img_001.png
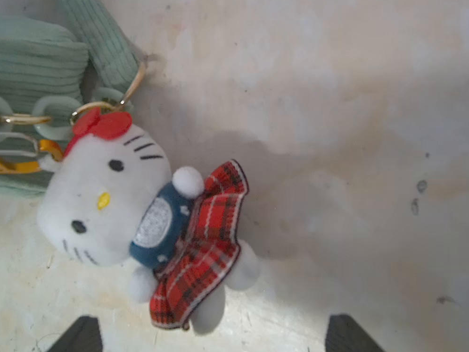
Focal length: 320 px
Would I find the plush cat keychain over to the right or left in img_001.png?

left

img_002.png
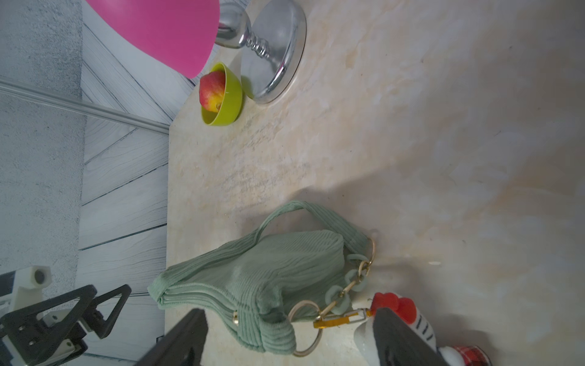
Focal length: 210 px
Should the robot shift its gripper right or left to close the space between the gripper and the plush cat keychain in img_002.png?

right

